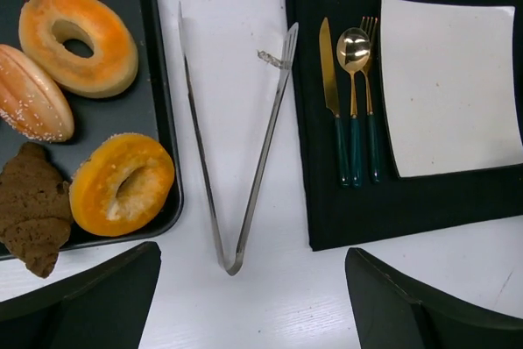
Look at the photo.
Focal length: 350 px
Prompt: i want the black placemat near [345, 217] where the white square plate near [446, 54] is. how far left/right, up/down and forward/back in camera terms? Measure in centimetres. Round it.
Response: 14 centimetres to the right, then 21 centimetres up, then 4 centimetres forward

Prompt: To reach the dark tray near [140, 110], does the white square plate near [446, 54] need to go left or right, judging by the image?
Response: Left

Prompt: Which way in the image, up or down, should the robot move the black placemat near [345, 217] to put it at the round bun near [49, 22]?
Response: Up

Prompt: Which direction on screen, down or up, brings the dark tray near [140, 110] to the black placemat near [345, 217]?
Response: Down

